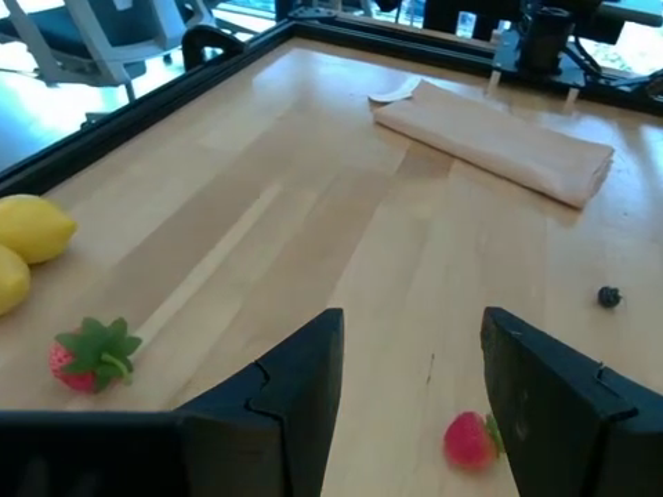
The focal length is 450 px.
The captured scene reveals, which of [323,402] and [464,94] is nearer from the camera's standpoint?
[323,402]

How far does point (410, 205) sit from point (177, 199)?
0.631 feet

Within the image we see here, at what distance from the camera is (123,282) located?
0.301 metres

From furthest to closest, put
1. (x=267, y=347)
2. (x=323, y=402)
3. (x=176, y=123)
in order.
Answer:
(x=176, y=123) → (x=267, y=347) → (x=323, y=402)

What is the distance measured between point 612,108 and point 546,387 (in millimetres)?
652

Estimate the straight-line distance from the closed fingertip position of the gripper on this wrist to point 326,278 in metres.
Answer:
0.207

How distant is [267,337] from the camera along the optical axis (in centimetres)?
27.3

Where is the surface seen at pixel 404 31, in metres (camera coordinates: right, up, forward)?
(0.118, 0.351, 0.715)

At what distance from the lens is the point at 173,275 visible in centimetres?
30.9

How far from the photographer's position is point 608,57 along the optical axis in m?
0.667

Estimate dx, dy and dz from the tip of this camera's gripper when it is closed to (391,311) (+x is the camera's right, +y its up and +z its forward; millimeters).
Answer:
(19, -21, 185)

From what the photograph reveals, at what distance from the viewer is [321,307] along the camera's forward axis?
293 mm

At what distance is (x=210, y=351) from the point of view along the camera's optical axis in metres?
0.263

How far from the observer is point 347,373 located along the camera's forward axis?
25.6 centimetres

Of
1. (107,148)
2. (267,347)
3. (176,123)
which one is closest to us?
(267,347)

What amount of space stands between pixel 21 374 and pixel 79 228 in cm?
12.4

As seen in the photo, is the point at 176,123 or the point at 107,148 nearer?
the point at 107,148

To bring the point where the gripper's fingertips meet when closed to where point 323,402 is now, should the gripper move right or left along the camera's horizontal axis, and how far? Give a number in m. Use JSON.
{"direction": "left", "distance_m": 0.022}

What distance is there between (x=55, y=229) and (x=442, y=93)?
0.426m

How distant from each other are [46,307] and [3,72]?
289.0 centimetres

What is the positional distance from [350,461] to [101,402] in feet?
0.425

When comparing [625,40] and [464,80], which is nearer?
[464,80]

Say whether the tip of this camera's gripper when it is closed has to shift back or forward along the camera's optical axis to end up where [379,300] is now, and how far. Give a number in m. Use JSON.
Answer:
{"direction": "forward", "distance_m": 0.192}

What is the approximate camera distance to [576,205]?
39.1 centimetres

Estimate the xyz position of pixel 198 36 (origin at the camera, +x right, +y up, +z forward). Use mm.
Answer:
(-165, 266, 578)

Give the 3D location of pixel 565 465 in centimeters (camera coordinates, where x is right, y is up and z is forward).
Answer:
(3.6, -3.3, 6.5)

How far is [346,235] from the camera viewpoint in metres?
0.351
